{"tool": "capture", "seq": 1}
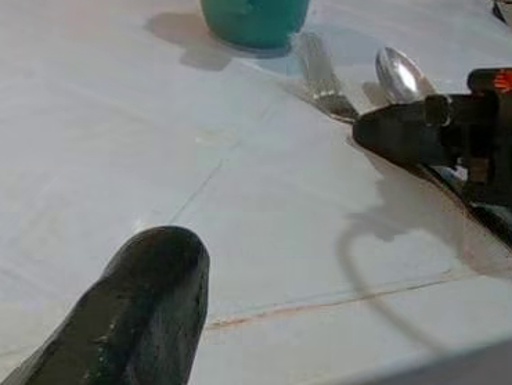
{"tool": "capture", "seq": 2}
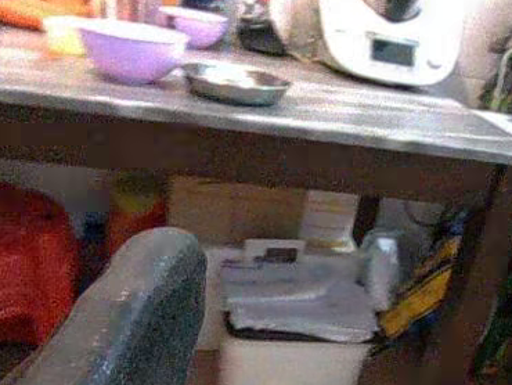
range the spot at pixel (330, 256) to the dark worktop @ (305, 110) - 57.6 cm
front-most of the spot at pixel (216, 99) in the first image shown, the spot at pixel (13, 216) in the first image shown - The spot at pixel (13, 216) in the first image shown
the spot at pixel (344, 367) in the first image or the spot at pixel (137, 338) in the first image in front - The spot at pixel (137, 338) in the first image
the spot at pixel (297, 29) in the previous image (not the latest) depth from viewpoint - 38.9 cm
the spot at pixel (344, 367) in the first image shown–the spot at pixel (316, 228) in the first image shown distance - 7.0 cm
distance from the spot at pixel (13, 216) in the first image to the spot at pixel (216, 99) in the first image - 13.8 cm
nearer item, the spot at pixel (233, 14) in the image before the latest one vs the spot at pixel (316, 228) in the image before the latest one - The spot at pixel (316, 228) in the image before the latest one
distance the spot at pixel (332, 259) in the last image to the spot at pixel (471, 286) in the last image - 46.7 cm
